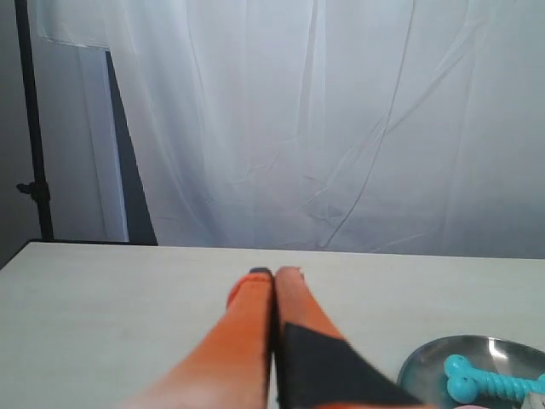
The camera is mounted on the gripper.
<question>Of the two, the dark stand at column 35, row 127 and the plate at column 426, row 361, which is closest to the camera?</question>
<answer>plate</answer>
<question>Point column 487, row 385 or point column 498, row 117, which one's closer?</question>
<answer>point column 487, row 385</answer>
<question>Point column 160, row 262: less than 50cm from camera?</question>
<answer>No.</answer>
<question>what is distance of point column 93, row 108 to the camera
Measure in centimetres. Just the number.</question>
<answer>100.9</answer>
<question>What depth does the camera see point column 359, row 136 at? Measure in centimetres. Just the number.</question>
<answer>81.8</answer>
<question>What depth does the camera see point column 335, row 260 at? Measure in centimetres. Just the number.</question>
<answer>74.7</answer>
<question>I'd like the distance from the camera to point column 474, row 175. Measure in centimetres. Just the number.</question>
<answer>83.1</answer>
